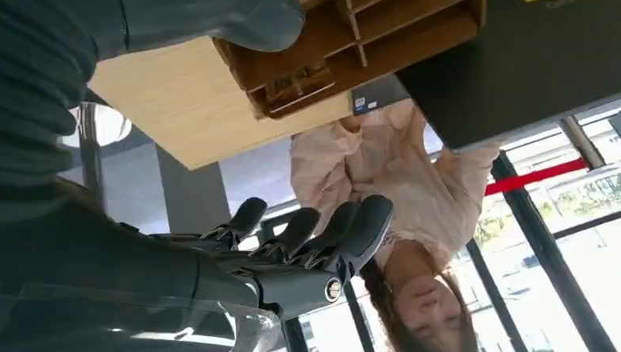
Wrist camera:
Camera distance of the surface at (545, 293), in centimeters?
288.7
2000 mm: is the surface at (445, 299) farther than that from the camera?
No
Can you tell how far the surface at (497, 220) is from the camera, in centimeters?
309.1
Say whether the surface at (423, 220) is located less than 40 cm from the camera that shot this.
No
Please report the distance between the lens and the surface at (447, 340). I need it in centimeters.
73.3
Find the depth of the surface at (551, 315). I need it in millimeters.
2831
